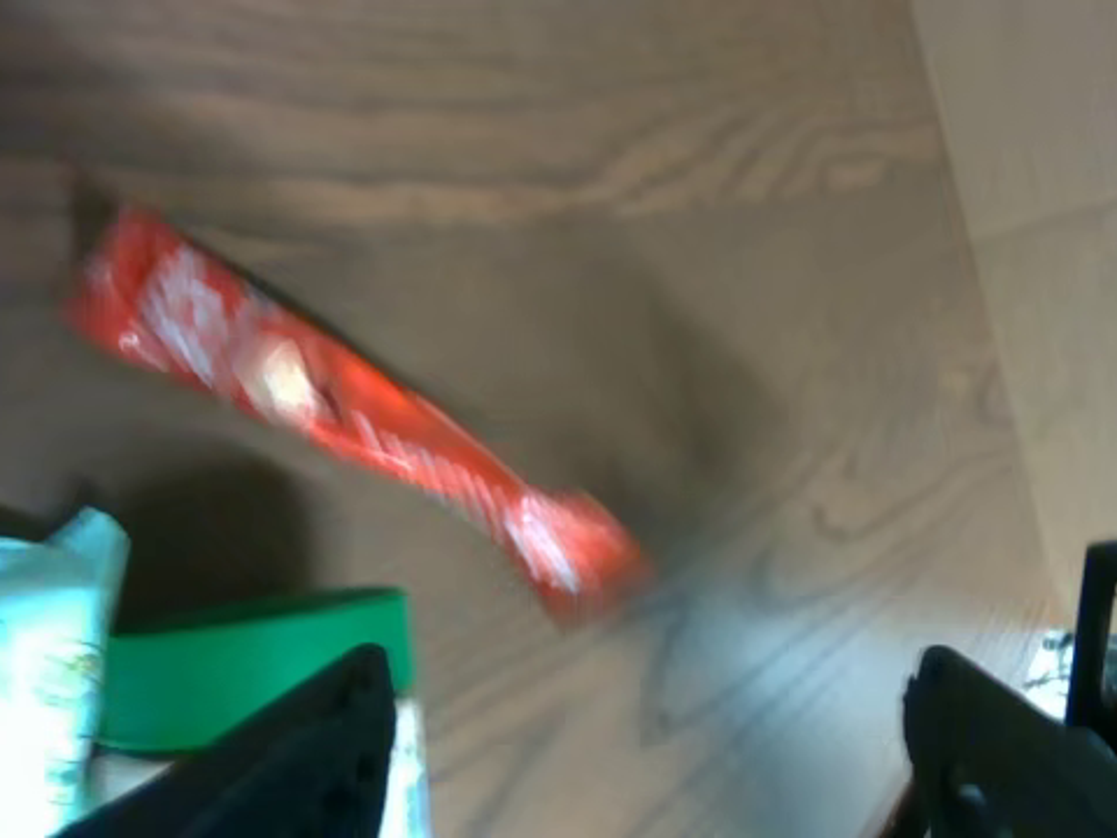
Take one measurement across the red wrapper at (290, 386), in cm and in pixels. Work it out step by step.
Actual span ~ 20.9 cm
Edges: (91, 257), (614, 596)
Apparent span = sqrt((614 - 91)**2 + (596 - 257)**2) = 623 px
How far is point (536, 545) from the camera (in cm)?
28.5
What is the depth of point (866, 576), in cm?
48.1
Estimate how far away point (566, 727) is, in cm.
28.5
